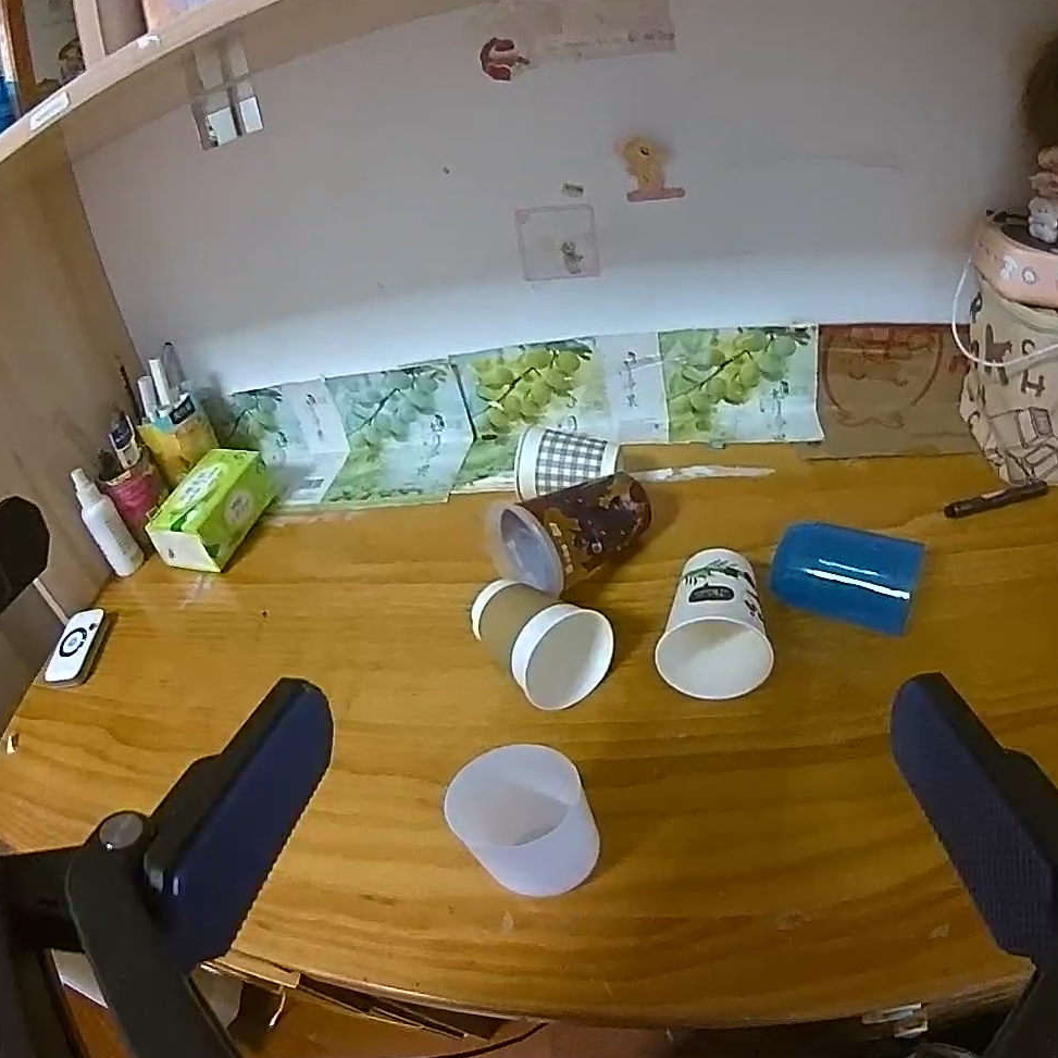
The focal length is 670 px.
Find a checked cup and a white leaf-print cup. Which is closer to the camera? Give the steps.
Checked cup: at (563, 460), depth ≈ 56.4 cm
White leaf-print cup: at (716, 623), depth ≈ 38.8 cm
Compare the depths: 38.8 < 56.4
Answer: white leaf-print cup
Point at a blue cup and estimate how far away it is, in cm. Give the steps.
Pixel: (846, 576)
Endpoints: (833, 619), (856, 527)
Apparent size = √((856 − 833)² + (619 − 527)²) = 95 px
Actual size ≈ 6.5 cm
Depth = focal length × actual size ÷ apparent size = 670 × 6.5 ÷ 95 = 45.8 cm
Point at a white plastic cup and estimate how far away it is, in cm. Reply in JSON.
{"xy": [525, 819], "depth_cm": 31.6}
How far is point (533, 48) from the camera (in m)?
0.473
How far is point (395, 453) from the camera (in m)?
0.712
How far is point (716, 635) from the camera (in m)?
0.393
